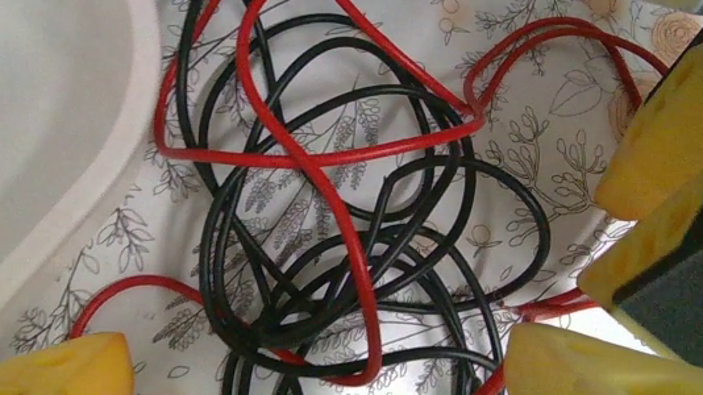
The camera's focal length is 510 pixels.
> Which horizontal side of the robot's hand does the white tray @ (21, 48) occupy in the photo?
Left
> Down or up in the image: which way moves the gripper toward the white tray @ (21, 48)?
Up
